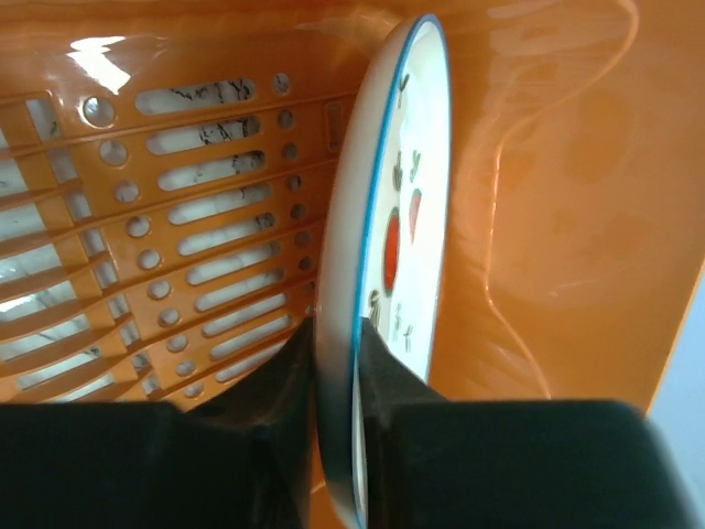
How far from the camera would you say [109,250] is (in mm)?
182

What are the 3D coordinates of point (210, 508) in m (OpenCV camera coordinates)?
(-0.016, 0.027, 0.047)

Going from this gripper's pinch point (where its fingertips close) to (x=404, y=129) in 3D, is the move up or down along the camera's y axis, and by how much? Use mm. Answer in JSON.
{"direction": "up", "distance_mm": 78}

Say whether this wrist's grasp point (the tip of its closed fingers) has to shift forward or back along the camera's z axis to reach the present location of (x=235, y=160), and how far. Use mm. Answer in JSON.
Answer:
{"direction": "forward", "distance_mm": 54}

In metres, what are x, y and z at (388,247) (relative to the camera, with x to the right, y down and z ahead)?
(0.015, -0.009, 0.194)

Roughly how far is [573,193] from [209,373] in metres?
0.21

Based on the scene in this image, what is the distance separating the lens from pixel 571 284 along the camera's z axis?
0.781 feet

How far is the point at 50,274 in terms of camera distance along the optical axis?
172 millimetres

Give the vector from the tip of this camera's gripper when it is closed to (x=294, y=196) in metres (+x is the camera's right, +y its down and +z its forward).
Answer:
(-0.026, -0.057, 0.079)

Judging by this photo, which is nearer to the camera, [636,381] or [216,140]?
[216,140]

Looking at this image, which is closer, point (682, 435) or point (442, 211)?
point (442, 211)

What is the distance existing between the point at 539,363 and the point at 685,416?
139 mm

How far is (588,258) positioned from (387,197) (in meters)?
0.12

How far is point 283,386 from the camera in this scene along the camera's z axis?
86 millimetres

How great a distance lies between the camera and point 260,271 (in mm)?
234

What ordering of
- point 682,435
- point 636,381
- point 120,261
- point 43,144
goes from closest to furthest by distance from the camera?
point 43,144, point 120,261, point 636,381, point 682,435

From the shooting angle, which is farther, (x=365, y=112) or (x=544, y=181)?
(x=544, y=181)

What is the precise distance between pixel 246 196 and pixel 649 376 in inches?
8.80

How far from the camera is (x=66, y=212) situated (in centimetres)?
16.7

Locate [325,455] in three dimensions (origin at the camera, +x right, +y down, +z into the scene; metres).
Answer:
(-0.008, 0.051, 0.117)

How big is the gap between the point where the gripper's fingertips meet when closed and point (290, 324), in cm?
11.6

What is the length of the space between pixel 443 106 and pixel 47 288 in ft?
0.65

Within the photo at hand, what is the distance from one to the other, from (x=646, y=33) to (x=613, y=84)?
0.02 meters

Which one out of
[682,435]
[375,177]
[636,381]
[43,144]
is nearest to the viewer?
[375,177]

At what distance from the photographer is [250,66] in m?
0.19

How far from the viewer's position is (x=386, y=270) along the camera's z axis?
195mm

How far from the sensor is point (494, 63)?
0.702ft
